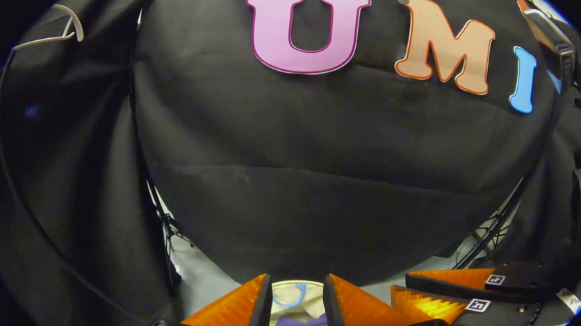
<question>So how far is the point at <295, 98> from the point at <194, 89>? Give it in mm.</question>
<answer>I'd say 248mm.</answer>
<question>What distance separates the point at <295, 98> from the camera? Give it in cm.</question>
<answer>The camera is 48.6cm from the point at <295, 98>.</answer>
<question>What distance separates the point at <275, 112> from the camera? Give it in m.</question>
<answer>Roughly 0.503m from the viewpoint.</answer>
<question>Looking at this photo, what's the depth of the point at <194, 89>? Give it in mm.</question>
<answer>It's roughly 485mm from the lens.</answer>
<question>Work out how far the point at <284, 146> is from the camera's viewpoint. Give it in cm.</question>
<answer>I'd say 53.4cm.</answer>
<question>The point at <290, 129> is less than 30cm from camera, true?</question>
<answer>No.</answer>
